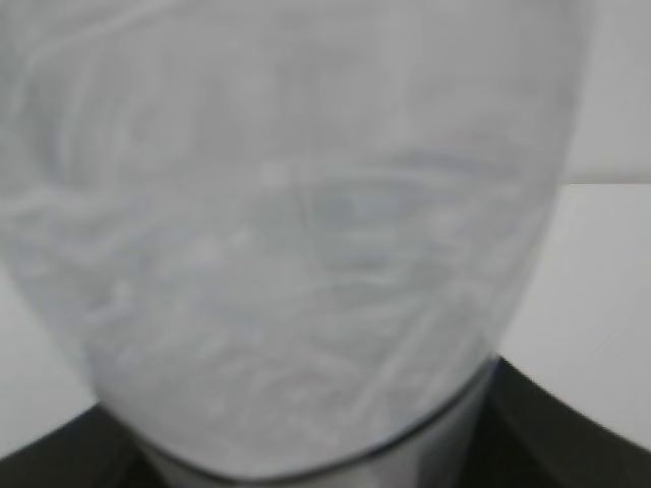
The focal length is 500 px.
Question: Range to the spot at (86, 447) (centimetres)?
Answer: 7 centimetres.

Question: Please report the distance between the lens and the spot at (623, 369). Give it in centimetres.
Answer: Close to 25 centimetres.

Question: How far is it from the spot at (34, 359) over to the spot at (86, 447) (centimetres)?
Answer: They're about 25 centimetres apart.

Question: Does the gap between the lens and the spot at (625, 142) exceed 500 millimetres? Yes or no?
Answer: no

